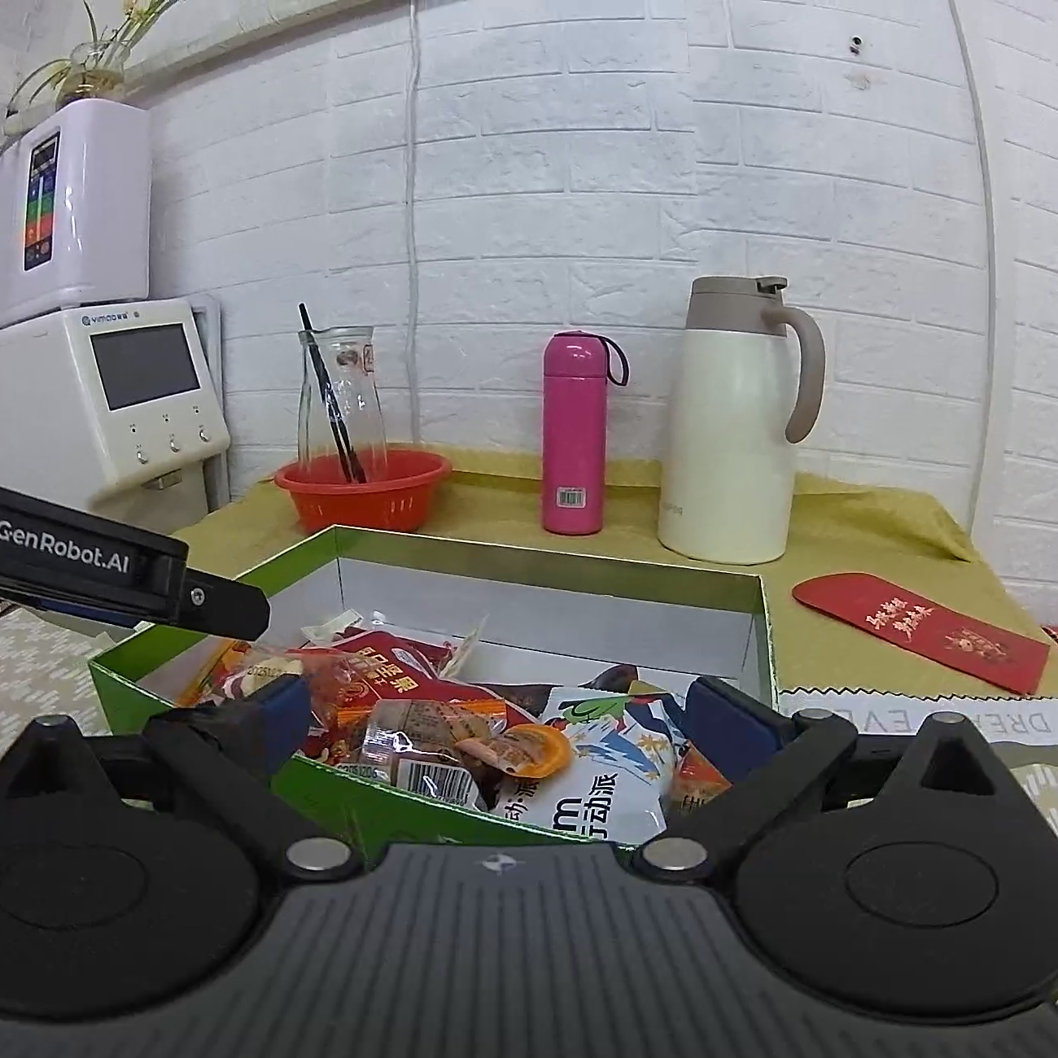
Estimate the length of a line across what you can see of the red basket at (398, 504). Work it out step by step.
True size ≈ 14.5 cm
Edge pixels: (287, 490), (435, 489)
Apparent size = sqrt((435 - 287)^2 + (490 - 489)^2) = 148 px
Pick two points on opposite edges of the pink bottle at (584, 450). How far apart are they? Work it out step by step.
True size ≈ 19.9 cm
Edge pixels: (584, 534), (586, 333)
Apparent size = sqrt((586 - 584)^2 + (534 - 333)^2) = 201 px
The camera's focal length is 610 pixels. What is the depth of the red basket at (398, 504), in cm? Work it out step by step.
Distance = focal length * true size / apparent size = 610 * 14.5 / 148 = 59.8 cm
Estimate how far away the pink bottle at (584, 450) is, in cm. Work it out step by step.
Distance = focal length * true size / apparent size = 610 * 19.9 / 201 = 60.4 cm
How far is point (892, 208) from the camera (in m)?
0.479
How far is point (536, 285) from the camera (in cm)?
62.0
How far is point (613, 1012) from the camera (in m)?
0.036
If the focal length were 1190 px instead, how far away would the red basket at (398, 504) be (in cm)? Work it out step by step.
Distance = focal length * true size / apparent size = 1190 * 14.5 / 148 = 116.6 cm
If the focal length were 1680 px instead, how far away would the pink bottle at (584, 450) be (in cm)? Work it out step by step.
Distance = focal length * true size / apparent size = 1680 * 19.9 / 201 = 166.3 cm
